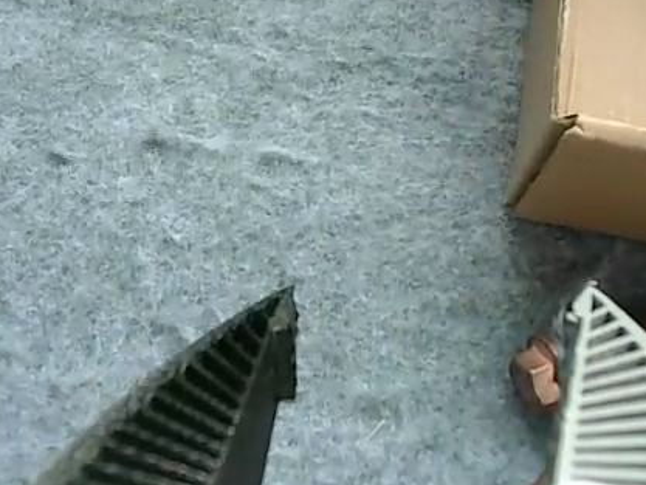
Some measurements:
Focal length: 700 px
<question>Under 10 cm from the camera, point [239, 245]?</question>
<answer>no</answer>
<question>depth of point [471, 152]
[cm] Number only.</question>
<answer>19.5</answer>
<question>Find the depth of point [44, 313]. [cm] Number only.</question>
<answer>19.0</answer>
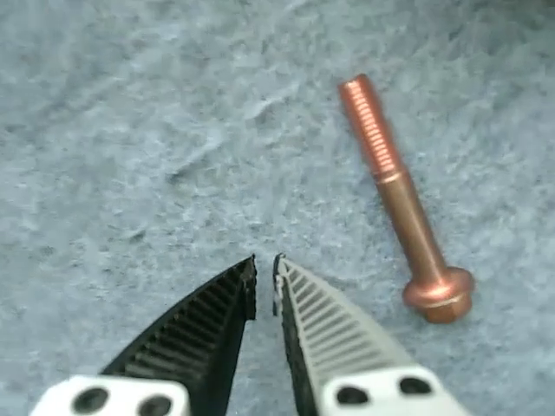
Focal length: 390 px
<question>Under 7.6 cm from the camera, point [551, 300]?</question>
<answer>no</answer>
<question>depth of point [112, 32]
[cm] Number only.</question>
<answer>11.8</answer>
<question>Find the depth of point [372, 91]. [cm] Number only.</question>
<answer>10.9</answer>
